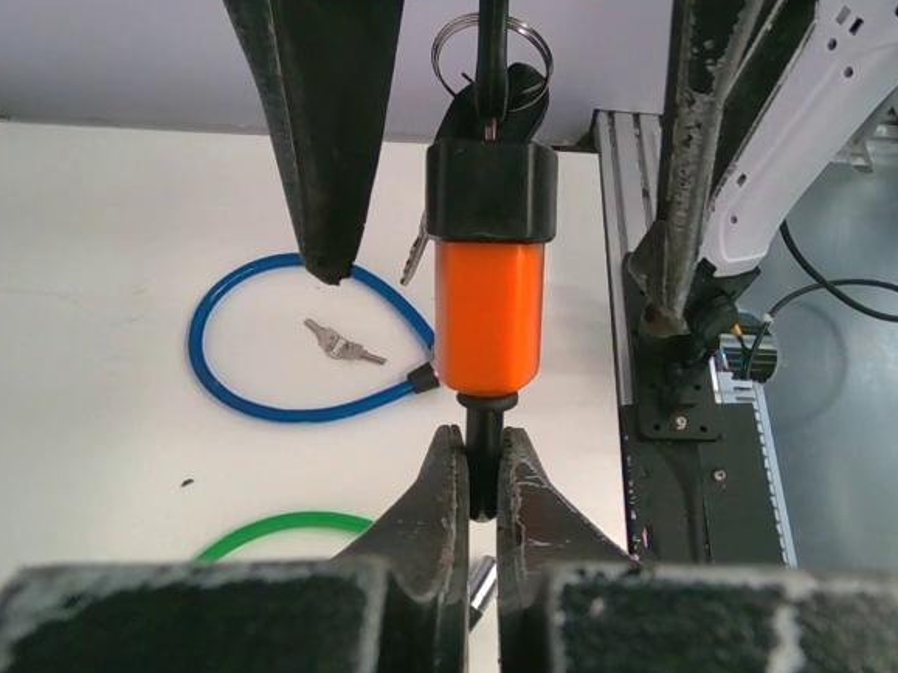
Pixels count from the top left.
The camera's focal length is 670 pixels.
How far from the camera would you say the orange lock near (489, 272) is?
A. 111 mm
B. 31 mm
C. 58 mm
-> A
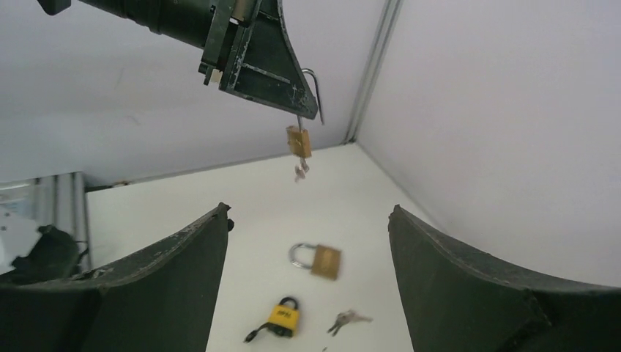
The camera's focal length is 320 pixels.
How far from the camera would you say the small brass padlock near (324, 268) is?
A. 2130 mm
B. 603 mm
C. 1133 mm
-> B
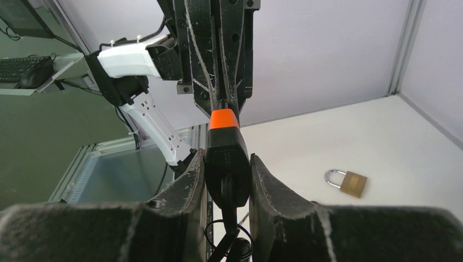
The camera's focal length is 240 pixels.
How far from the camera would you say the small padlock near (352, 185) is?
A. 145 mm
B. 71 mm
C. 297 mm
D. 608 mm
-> D
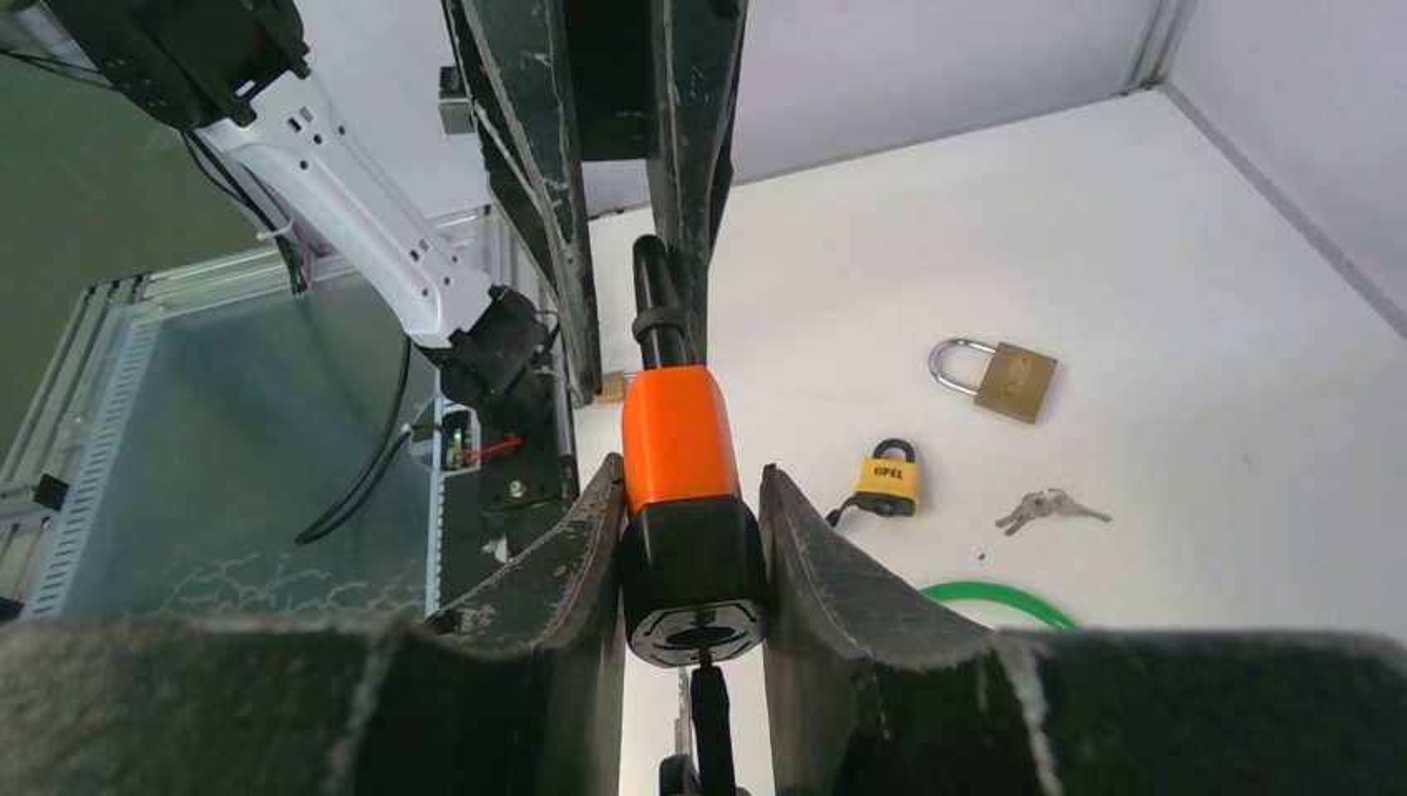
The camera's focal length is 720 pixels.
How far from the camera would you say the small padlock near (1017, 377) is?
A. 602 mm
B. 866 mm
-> A
